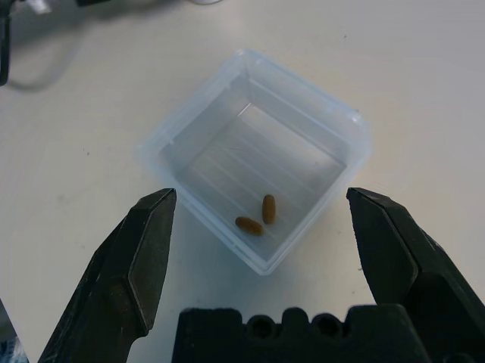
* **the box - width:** 4.4 in
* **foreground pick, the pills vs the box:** the pills
